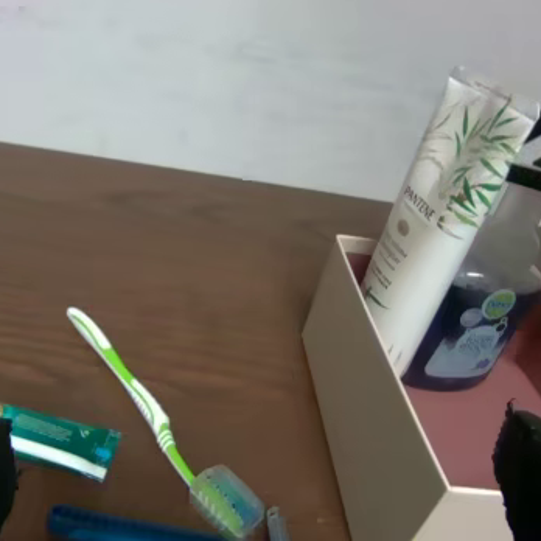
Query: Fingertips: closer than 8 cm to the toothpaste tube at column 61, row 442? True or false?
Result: False
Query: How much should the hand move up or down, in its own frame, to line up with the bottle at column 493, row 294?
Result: 8.7 cm down
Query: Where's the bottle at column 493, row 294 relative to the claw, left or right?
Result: Right
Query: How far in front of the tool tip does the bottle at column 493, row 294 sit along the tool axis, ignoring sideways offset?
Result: Roughly 20.8 cm
